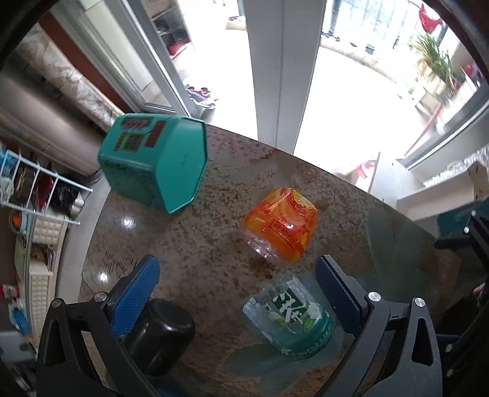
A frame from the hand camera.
**Question:** What's the as-the-crow-flies distance from the round stone table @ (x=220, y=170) to the teal hexagonal tin @ (x=153, y=158) in cm?
**Answer:** 10.7

**Question:** Is the orange cup @ (x=280, y=226)'s width under 8cm? Answer yes or no.
**Answer:** yes

**Question:** Guess how far the black cup @ (x=162, y=333) is from the lens. Answer in cm.
**Answer:** 14.0

